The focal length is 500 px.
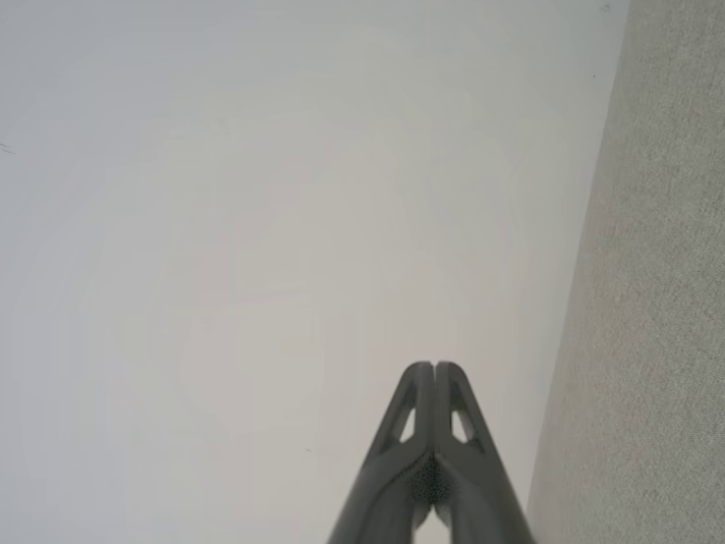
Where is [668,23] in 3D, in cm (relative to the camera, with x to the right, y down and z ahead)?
(15.7, -12.9, 24.3)

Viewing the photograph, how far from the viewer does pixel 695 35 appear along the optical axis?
21.5 cm

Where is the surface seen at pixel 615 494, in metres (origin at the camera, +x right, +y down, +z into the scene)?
(0.150, 0.133, 0.279)

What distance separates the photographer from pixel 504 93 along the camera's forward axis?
52.4cm

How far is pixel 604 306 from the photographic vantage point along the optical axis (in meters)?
0.308

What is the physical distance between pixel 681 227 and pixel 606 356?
11.1 centimetres

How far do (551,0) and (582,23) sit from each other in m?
0.041

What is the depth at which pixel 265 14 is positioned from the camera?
0.507m

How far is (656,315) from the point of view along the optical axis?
237 millimetres

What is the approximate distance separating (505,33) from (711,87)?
34.9cm

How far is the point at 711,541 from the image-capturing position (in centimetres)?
18.9

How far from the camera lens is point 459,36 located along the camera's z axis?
1.679ft

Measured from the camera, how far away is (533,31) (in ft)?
1.658

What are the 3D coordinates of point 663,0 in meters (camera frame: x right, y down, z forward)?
(0.158, -0.145, 0.250)

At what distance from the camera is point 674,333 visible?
221 mm
